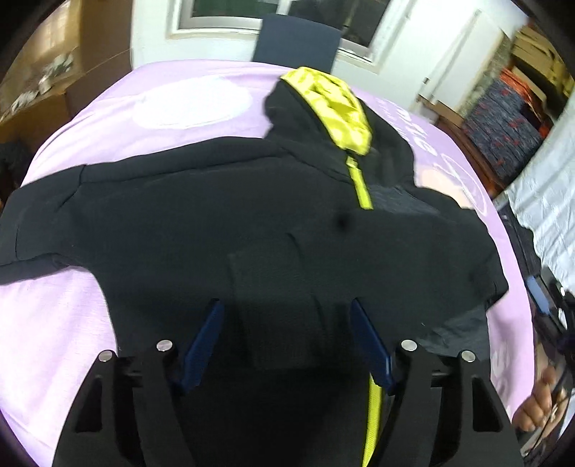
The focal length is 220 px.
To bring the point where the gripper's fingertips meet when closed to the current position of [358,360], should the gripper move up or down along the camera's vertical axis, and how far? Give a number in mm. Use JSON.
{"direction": "down", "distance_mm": 35}

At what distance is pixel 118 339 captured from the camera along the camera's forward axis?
0.09 m

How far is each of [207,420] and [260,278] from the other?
9.0 cm

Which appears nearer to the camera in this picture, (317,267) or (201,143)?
(317,267)

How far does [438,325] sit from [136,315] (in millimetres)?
205

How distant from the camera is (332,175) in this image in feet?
0.60

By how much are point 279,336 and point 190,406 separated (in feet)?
0.22

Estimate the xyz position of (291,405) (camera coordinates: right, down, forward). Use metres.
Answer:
(0.002, 0.089, 0.099)

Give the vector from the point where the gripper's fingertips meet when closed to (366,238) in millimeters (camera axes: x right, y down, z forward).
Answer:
(57, -39, 23)

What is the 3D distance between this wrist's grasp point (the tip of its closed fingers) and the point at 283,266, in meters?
0.02

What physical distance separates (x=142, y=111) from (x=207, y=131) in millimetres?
108

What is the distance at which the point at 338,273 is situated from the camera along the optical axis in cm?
13.9

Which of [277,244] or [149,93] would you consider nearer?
[277,244]

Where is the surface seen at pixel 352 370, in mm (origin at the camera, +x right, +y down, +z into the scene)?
(38, 75, 113)

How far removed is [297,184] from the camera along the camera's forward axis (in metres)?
0.17

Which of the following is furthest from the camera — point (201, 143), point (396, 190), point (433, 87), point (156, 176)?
point (433, 87)

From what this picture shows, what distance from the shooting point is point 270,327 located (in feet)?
0.38

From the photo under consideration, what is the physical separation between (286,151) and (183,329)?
0.545 feet

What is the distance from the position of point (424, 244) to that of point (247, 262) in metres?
0.14

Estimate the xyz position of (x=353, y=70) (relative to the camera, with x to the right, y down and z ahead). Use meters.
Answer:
(0.342, -0.906, 0.851)

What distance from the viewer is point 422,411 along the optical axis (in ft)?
0.13

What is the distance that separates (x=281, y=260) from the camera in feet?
0.45

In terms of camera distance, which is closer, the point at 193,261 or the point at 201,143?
the point at 193,261

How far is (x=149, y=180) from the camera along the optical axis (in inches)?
5.64

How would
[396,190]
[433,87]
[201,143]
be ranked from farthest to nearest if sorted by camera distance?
[433,87] > [396,190] > [201,143]

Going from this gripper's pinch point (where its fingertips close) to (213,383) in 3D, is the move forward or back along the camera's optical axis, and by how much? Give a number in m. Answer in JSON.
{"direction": "back", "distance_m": 0.032}

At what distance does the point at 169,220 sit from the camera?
0.417 feet
